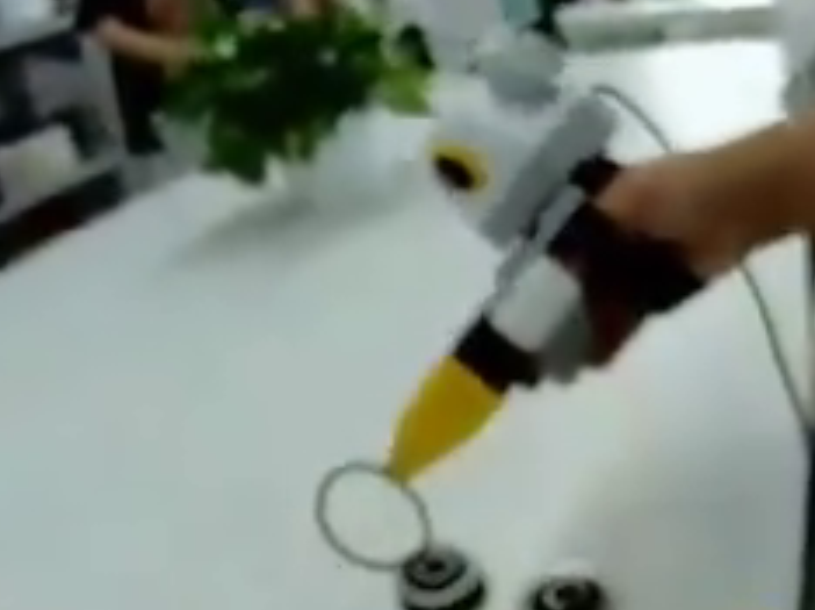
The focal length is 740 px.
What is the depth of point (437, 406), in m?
0.26
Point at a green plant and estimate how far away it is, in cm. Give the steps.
Location: (266, 92)
Endpoints: (168, 99), (426, 92)
Span in pixels = sqrt((426 - 168)^2 + (99 - 92)^2) = 258 px
Real span: about 34.1 cm
Depth = focal length * real span / span in pixels = 740 * 34.1 / 258 = 97.8 cm
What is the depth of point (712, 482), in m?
0.37
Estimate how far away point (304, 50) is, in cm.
88.7
